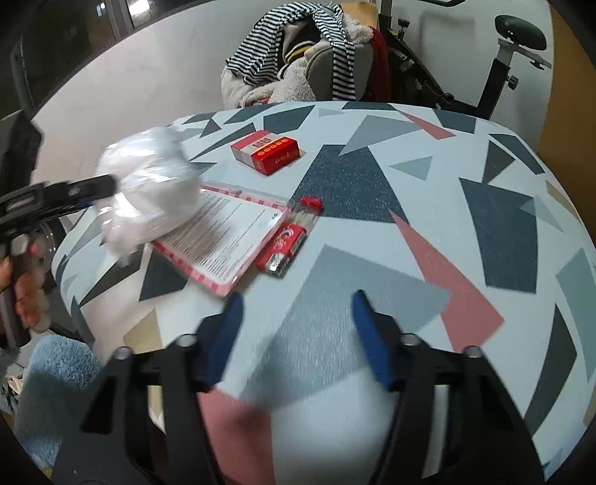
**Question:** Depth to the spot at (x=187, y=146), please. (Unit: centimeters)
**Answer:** about 41.6 cm

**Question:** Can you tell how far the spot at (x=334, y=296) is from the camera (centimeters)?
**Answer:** about 15.7 cm

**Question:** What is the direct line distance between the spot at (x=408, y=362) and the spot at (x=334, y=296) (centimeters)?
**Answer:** about 9.3 cm

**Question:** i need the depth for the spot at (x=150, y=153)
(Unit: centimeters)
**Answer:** about 15.1 cm

